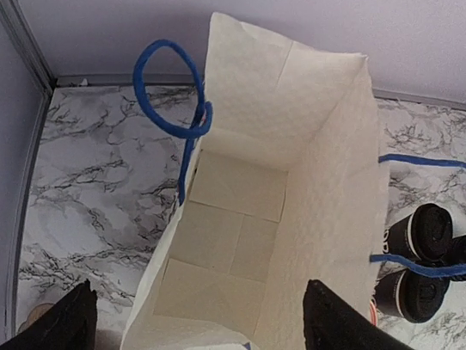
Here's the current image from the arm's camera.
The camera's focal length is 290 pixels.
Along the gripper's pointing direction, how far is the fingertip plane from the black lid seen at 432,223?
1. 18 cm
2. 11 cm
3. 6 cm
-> 1
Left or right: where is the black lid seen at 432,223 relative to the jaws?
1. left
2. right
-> 2
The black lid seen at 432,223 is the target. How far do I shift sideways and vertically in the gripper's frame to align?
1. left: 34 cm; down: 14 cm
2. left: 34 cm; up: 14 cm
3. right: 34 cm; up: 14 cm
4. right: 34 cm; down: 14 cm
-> 4
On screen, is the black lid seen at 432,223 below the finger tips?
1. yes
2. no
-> 2
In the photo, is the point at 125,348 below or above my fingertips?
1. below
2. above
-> 1
